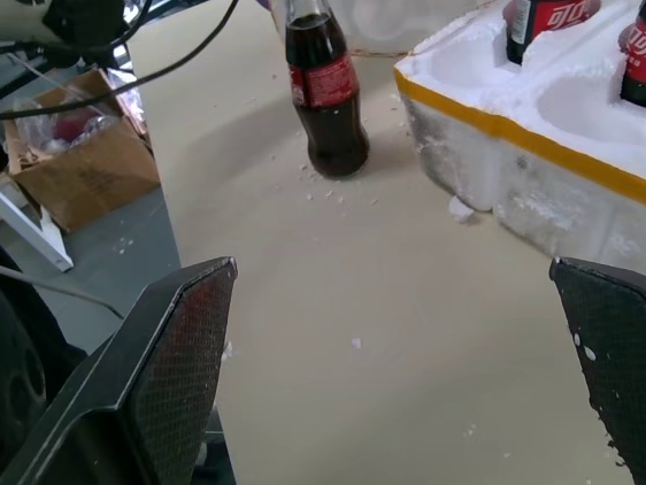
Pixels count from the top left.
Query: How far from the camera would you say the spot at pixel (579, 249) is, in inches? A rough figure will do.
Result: Roughly 10 in from the viewpoint.
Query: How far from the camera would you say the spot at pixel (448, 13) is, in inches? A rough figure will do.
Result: Roughly 18 in from the viewpoint.
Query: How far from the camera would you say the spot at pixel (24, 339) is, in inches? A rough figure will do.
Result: Roughly 12 in from the viewpoint.
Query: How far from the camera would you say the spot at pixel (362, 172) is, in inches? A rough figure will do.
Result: Roughly 16 in from the viewpoint.
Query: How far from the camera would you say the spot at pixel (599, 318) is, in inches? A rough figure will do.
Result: Roughly 3 in from the viewpoint.
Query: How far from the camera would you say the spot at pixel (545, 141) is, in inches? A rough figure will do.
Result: Roughly 9 in from the viewpoint.
